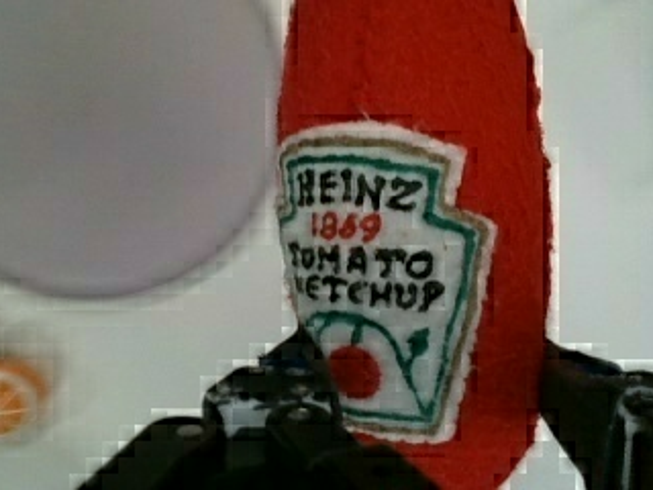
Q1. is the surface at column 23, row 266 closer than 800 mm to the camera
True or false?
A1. true

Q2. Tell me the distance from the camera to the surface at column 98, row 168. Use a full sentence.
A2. The estimated depth of the surface at column 98, row 168 from the camera is 421 mm.

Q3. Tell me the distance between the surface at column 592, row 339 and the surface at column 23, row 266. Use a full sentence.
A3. The straight-line distance between the surface at column 592, row 339 and the surface at column 23, row 266 is 373 mm.

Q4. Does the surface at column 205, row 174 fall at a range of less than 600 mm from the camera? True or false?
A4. true

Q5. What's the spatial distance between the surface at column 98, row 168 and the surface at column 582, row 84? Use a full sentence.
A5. The distance of the surface at column 98, row 168 from the surface at column 582, row 84 is about 326 mm.

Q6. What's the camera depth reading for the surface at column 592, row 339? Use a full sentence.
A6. The depth of the surface at column 592, row 339 is 399 mm.

